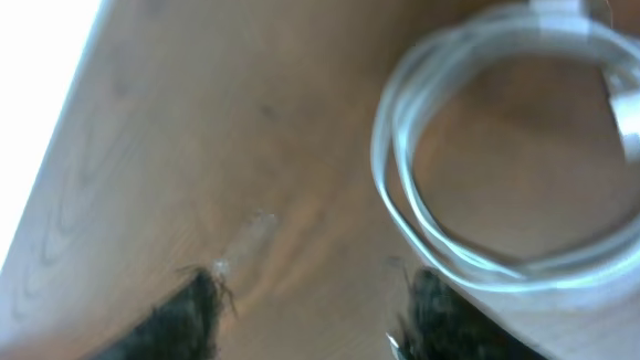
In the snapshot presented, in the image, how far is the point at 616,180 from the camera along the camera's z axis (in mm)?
144

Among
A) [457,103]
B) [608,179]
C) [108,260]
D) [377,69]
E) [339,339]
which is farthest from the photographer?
[108,260]

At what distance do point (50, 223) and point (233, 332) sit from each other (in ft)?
1.280

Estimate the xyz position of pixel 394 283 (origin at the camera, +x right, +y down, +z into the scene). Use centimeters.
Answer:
(4.1, 5.7, 20.0)

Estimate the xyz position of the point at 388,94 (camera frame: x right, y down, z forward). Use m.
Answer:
(0.037, -0.047, 0.196)

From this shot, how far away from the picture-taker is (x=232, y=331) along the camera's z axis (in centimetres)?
27.9

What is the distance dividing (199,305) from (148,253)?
303 mm

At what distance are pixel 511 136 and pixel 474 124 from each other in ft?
0.055

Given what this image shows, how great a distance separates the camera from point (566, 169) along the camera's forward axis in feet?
0.502

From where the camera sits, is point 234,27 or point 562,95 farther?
point 234,27

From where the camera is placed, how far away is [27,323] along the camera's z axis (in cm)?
57.3

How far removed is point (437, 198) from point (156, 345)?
15.2cm

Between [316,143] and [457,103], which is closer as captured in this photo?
[457,103]

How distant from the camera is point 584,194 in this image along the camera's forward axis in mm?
150

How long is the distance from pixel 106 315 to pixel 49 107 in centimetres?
26.1

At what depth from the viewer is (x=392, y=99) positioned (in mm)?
195

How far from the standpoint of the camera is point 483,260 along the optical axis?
0.173m

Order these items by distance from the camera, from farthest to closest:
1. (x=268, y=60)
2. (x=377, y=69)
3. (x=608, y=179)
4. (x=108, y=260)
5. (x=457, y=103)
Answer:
(x=108, y=260), (x=268, y=60), (x=377, y=69), (x=457, y=103), (x=608, y=179)

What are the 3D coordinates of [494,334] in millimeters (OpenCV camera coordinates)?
(32, 28, 67)

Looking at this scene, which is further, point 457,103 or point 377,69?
point 377,69

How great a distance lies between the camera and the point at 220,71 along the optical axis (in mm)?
274

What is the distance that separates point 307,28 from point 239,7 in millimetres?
70

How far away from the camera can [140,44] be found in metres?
0.338
